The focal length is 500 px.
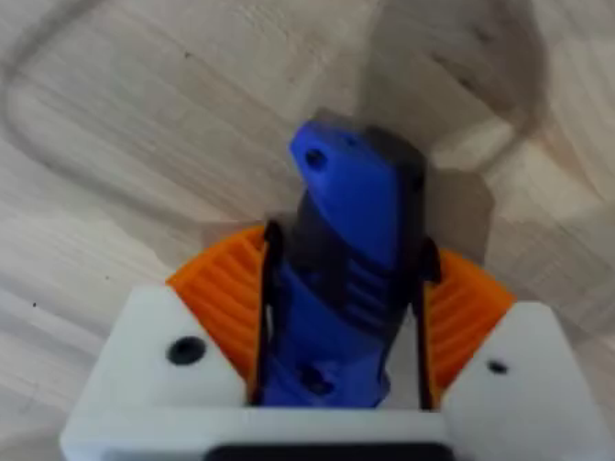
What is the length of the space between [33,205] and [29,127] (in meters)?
0.032

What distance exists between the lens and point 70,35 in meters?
0.164

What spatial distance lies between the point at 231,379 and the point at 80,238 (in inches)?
4.05

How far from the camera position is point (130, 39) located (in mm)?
163

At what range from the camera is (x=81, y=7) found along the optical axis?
0.522 feet

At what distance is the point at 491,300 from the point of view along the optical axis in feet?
0.534

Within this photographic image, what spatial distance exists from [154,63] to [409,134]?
0.289ft

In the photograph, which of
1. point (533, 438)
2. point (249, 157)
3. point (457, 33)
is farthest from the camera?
point (249, 157)

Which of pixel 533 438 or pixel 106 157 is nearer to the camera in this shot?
pixel 533 438

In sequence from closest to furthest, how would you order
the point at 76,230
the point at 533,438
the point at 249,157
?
the point at 533,438, the point at 249,157, the point at 76,230

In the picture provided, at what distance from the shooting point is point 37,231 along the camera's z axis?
0.670 feet

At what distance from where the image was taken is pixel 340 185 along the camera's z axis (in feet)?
0.532

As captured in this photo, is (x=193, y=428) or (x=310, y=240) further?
(x=310, y=240)

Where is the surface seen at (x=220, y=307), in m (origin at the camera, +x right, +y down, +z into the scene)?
(-0.028, 0.025, 0.167)

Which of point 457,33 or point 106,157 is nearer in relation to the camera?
point 457,33

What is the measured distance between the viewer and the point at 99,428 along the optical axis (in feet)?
0.382

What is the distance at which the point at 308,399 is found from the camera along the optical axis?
0.188 m

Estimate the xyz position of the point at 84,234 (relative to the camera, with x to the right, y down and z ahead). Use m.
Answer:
(-0.087, 0.002, 0.204)

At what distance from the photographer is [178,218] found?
0.197 meters

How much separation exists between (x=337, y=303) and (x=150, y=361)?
64 millimetres

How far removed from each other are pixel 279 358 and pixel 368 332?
1.36 inches

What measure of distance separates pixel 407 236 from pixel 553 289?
0.270 ft

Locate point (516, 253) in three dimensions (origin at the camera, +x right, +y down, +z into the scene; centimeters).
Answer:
(8.4, 0.9, 19.8)
